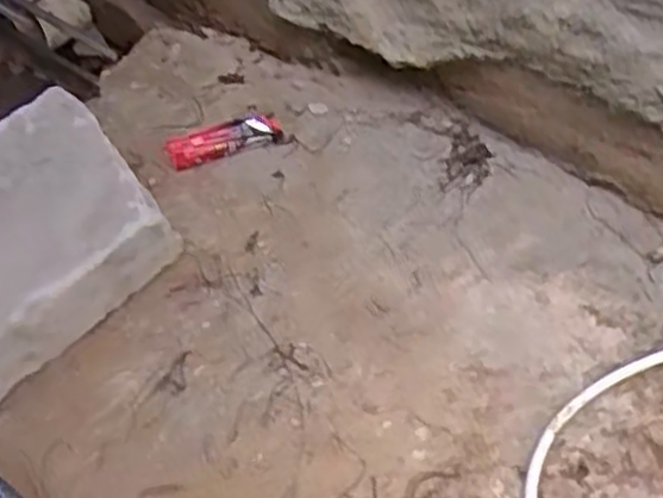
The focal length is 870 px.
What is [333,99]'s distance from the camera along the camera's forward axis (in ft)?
3.15

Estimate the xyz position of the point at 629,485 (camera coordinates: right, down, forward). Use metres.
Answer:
(0.222, 0.176, 0.661)

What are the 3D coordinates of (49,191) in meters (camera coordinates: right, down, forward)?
(-0.256, -0.053, 0.781)

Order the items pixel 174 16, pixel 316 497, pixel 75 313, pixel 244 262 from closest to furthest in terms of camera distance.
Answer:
pixel 316 497 < pixel 75 313 < pixel 244 262 < pixel 174 16

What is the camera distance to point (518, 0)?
2.506ft

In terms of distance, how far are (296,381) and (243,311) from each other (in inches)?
3.61

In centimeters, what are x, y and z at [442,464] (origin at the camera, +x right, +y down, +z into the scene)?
(8.5, 16.5, 67.5)

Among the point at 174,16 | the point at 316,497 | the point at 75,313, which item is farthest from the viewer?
the point at 174,16

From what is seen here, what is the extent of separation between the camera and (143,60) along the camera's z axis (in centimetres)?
105.7

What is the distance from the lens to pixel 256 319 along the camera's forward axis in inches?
30.20

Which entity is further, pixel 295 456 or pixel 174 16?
pixel 174 16

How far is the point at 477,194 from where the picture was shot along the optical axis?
33.17 inches

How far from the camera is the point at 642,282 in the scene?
77.2 cm

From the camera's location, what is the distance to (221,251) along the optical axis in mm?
828

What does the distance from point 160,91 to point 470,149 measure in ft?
1.21

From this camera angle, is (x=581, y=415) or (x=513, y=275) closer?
(x=581, y=415)

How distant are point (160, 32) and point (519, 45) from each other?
0.51 m

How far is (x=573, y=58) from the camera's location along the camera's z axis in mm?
741

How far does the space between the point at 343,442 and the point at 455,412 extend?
0.09 meters

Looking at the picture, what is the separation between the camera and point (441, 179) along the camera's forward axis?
85.8cm

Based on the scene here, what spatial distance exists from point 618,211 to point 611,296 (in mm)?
96

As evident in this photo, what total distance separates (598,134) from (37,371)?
529 millimetres

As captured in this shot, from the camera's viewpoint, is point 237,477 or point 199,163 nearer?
point 237,477
